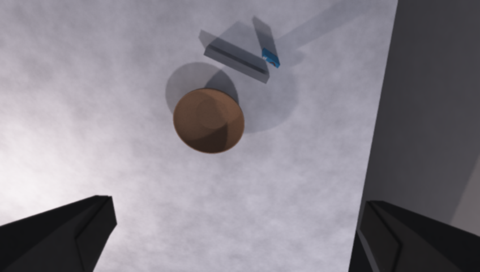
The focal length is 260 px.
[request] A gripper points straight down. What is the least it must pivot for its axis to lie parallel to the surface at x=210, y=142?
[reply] around 40 degrees
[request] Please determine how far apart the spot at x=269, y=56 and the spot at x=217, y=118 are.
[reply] around 15.0 cm
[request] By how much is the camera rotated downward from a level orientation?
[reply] around 60 degrees
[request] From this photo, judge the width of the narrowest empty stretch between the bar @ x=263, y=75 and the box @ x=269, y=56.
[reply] around 2.1 cm
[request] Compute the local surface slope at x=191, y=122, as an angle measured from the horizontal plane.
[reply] around 38 degrees
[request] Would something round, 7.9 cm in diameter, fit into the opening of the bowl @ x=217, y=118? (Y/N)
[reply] Y
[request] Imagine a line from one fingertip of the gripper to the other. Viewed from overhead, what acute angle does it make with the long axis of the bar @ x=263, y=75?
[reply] around 23 degrees
